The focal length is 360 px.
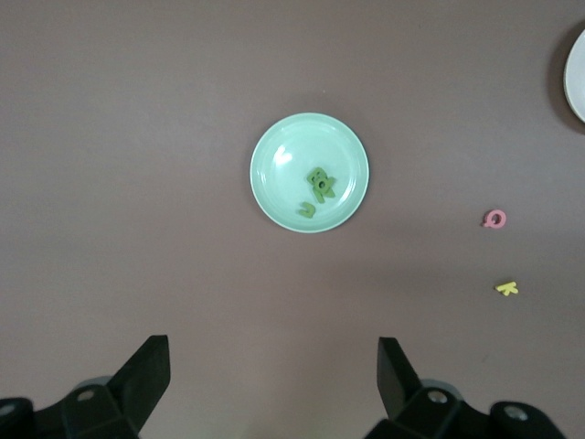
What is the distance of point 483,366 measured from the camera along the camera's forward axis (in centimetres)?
66.3

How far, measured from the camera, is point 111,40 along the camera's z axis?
60.1 cm

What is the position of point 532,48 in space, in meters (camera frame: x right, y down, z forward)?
(0.392, -0.290, 0.581)

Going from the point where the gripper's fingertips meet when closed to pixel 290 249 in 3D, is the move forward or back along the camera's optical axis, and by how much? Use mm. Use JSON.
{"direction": "forward", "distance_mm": 479}

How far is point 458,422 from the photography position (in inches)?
3.81

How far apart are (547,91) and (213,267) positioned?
0.651m

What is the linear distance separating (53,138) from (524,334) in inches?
36.59

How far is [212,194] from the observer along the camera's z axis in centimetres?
63.3

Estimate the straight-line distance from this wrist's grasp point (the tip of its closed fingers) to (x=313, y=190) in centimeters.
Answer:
47.4

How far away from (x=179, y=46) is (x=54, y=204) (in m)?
0.366

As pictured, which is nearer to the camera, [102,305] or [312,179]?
[312,179]

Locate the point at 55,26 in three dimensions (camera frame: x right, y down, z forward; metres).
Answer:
(-0.410, -0.336, 0.601)

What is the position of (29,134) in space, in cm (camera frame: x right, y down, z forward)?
(-47.6, -15.8, 62.9)

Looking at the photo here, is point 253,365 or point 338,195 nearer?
point 338,195

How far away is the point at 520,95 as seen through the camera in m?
0.592

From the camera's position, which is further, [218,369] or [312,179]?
[218,369]

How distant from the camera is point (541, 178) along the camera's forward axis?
24.03 inches

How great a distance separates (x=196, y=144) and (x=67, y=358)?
49.0 centimetres

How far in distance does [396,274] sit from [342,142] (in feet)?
0.843

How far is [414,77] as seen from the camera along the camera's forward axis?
1.947 ft

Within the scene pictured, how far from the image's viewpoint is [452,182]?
2.023ft

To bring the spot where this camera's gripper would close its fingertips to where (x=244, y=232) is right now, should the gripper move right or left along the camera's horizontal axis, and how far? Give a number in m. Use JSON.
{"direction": "left", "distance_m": 0.082}

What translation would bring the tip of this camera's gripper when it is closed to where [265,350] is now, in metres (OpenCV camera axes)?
(-0.047, 0.180, 0.510)

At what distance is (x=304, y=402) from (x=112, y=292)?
42.5 centimetres

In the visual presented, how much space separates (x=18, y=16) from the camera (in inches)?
23.66
